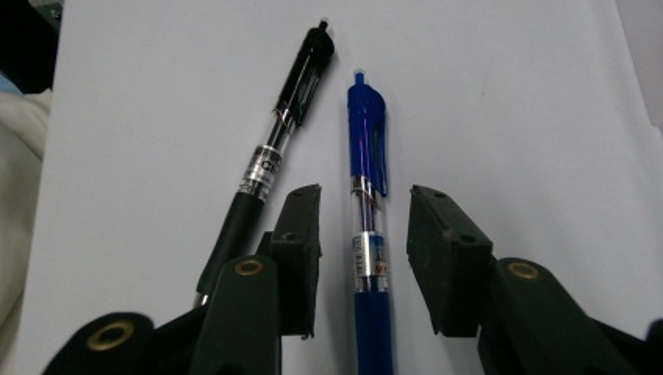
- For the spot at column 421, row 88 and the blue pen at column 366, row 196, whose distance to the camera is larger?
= spot at column 421, row 88
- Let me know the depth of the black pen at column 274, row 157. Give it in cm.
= 13.6
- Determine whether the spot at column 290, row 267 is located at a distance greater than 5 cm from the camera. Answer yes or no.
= Yes.
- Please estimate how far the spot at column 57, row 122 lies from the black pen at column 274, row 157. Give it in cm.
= 11.0
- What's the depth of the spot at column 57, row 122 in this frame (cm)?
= 15.8
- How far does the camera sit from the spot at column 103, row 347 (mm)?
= 51
